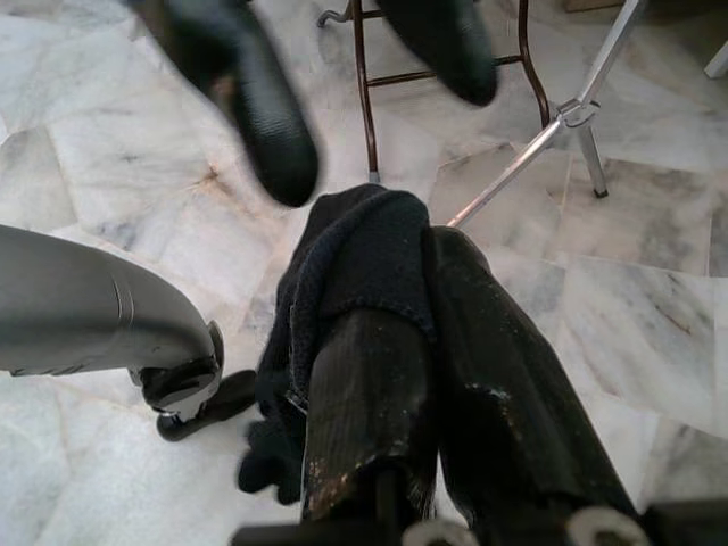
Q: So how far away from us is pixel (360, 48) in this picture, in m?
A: Looks like 0.993 metres.
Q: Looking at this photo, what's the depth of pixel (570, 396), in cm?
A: 7.8 centimetres, roughly.
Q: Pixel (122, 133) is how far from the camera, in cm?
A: It's 108.3 centimetres away.
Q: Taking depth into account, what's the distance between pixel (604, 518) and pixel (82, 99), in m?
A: My estimate is 1.354 metres.
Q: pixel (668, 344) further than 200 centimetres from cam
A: Nope
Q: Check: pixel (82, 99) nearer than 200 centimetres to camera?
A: Yep
